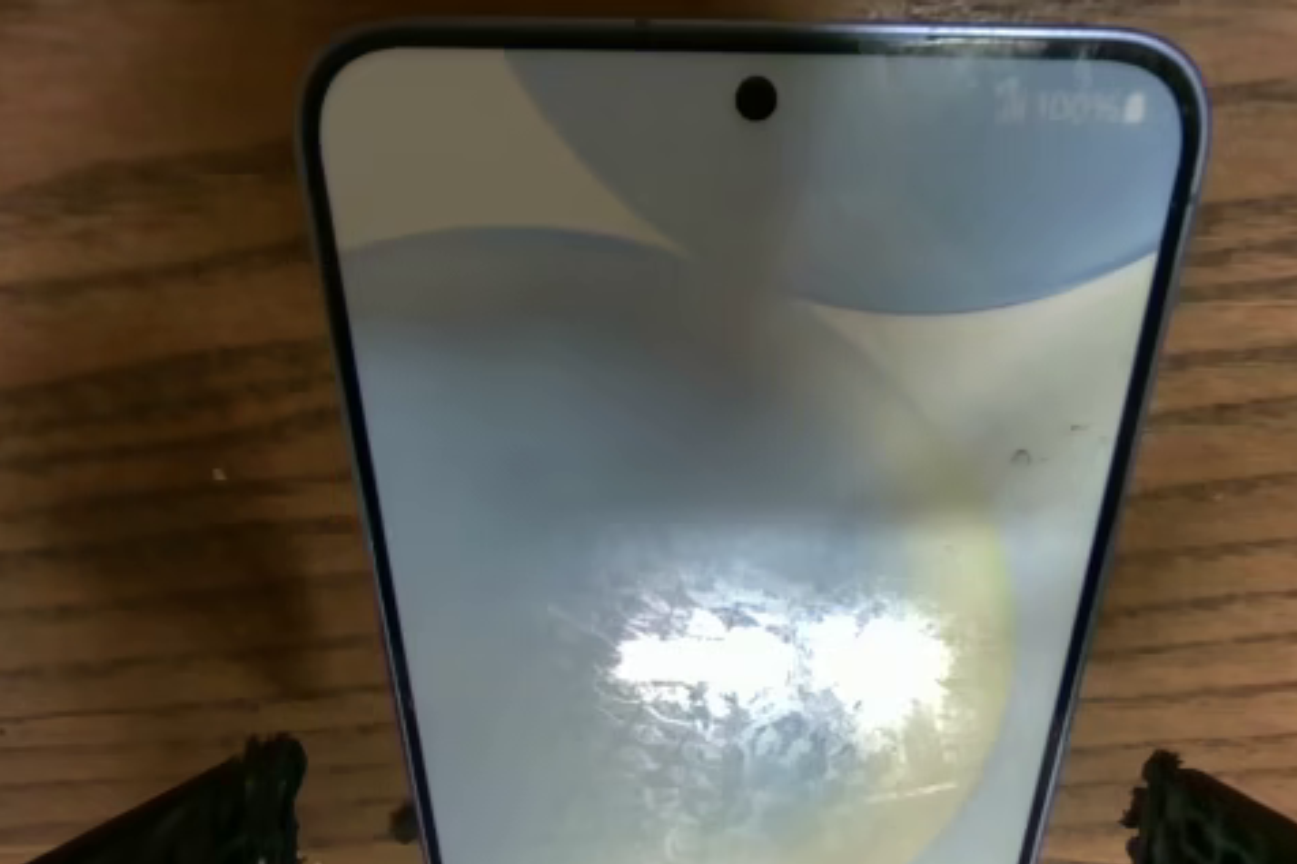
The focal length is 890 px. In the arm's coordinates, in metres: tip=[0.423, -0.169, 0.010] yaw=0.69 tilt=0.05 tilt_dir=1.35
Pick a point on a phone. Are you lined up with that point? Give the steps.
Phone: pixel (750, 491)
Going straight down, the gripper lands at: (714, 759)
Gap right in the picture ≈ 0.004 m
Gap up in the picture ≈ 0.034 m
Picture right, in the arm's axes = (cos(yaw), sin(yaw)) = (cos(0.69), sin(0.69)) = (0.771, 0.637)
Picture up, in the arm's axes = (-sin(yaw), cos(yaw)) = (-0.637, 0.771)
Move = gap right × picture right + gap up × picture up = 0.004 × (0.771, 0.637) + 0.034 × (-0.637, 0.771) = (-0.019, 0.029) m
Target = tip + move = (0.423, -0.169) + (-0.019, 0.029) = (0.404, -0.140) m
Length of the move = √((-0.019)² + 0.029²) = 0.035 m
Lined up (within 0.02 m)? 0.035 ≥ 0.02, so no
